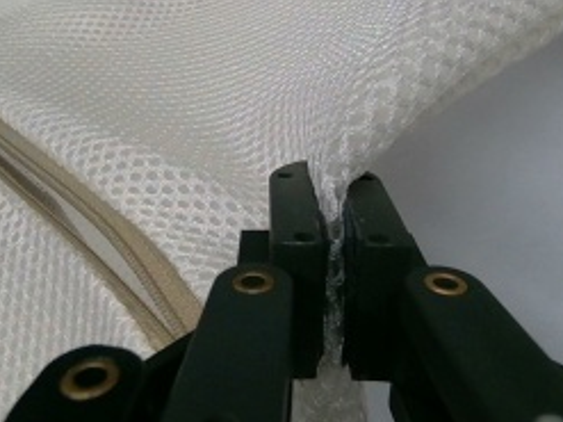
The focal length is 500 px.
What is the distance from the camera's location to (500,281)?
5.50 inches

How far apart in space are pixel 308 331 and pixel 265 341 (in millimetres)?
22

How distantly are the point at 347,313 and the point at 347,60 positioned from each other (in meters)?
0.117

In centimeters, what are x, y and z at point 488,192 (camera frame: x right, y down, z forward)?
(6.5, -0.6, 15.4)

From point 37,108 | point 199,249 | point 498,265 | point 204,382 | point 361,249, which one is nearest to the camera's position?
point 204,382

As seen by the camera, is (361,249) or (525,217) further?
(525,217)

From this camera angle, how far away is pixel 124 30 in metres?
0.215

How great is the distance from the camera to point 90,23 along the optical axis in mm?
223

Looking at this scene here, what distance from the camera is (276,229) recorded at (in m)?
0.083

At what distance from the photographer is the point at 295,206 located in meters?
0.090

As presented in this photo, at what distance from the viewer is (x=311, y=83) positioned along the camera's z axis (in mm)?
177

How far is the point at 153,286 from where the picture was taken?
10.0cm

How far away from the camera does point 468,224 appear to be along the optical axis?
0.151 m

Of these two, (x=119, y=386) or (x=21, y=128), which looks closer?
(x=119, y=386)

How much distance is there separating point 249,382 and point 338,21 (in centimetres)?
16.5

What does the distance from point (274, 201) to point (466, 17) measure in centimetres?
6.0

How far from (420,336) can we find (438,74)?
60 mm

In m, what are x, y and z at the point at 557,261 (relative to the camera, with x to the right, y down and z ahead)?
(0.077, 0.014, 0.138)

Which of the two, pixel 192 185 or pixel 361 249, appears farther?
pixel 192 185

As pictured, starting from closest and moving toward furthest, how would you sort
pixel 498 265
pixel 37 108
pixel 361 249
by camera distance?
pixel 361 249, pixel 498 265, pixel 37 108

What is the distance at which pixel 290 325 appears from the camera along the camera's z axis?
64 millimetres

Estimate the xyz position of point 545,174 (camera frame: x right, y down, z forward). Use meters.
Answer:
(0.081, -0.011, 0.152)

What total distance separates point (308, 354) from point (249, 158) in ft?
0.307
